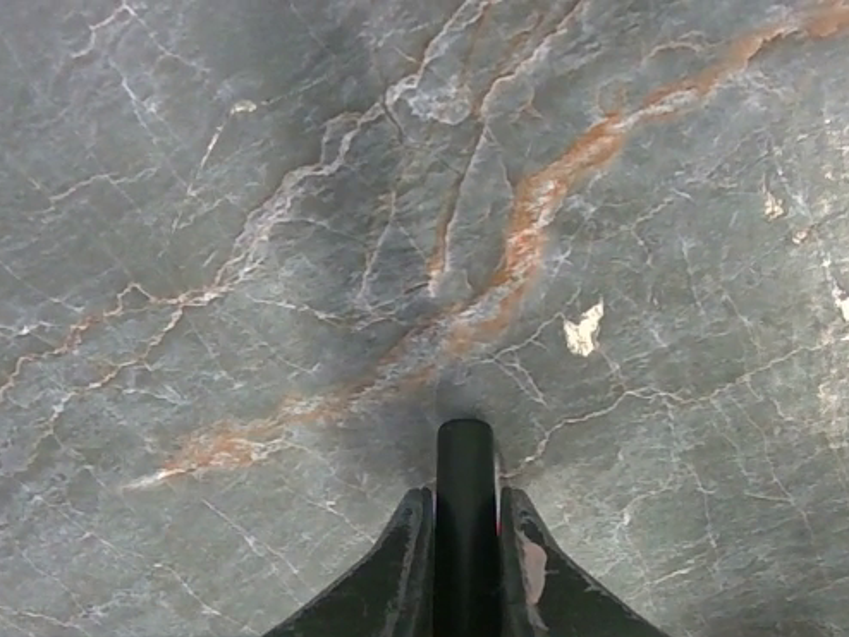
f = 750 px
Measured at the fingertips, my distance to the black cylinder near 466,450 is 1.4 cm.
